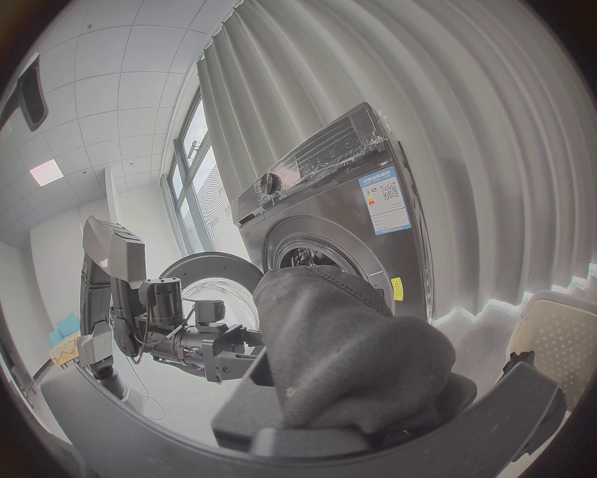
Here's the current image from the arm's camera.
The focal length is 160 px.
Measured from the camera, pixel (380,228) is 27.8 centimeters away.
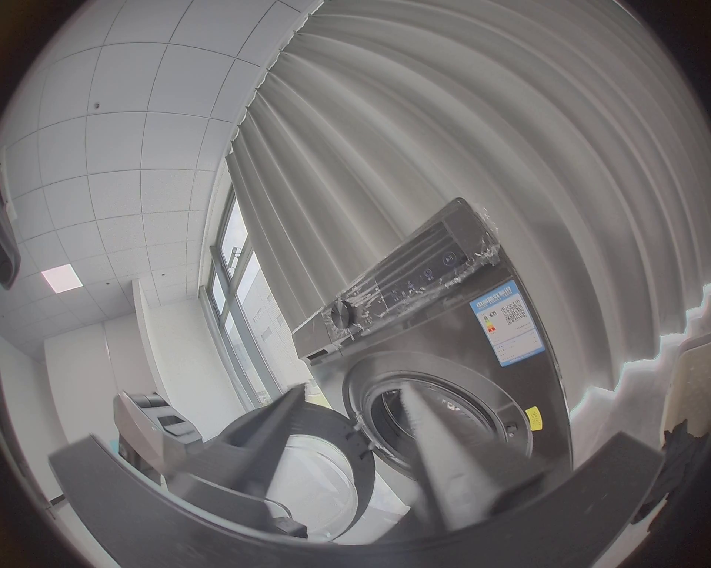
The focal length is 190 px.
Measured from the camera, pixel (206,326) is 319.7 centimeters away.
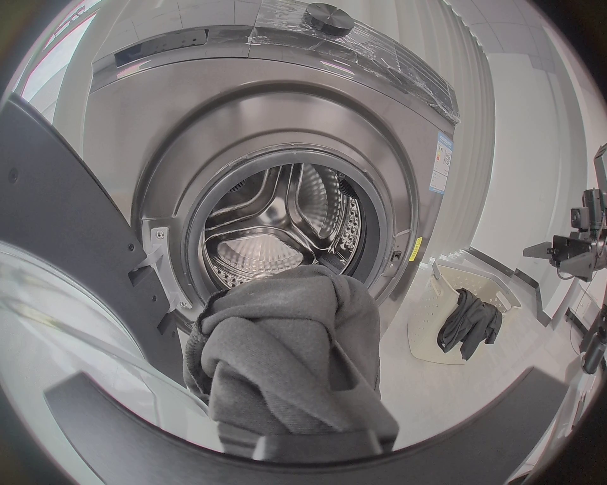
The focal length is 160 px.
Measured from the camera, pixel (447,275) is 55.5 centimeters away.
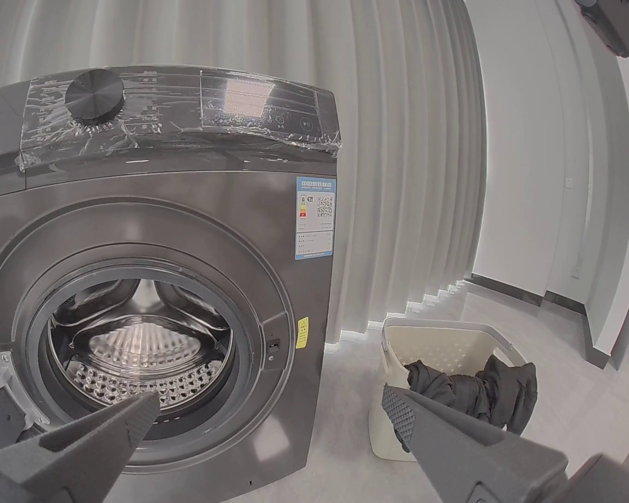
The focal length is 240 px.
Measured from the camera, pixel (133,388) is 34.5 centimeters away.
